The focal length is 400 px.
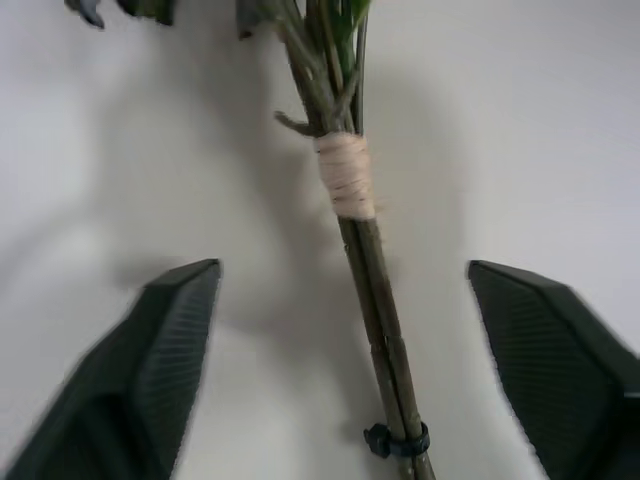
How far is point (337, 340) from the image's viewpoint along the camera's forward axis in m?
0.124

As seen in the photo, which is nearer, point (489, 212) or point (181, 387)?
point (181, 387)

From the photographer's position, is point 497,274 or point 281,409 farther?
point 281,409

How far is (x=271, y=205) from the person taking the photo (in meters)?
0.123

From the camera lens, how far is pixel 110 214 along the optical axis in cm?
12.6

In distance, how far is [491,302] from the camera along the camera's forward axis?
0.093 metres

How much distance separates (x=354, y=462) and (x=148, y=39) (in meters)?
0.149

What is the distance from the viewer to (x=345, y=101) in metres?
0.100

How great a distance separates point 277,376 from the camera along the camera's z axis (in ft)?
0.411

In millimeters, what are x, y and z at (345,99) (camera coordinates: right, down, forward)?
(7, -36, 100)

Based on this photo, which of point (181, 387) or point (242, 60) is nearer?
point (181, 387)

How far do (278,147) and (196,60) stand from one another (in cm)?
3.7

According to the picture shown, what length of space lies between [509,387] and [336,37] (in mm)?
91

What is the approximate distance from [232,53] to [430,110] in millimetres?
63

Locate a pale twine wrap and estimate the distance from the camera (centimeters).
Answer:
(345, 175), 10.6 centimeters

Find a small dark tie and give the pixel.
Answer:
(397, 440)

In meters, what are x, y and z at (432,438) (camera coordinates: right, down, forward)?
(0.035, 0.061, 0.121)

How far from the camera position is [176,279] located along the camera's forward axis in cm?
8.1

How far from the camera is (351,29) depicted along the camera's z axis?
0.322ft
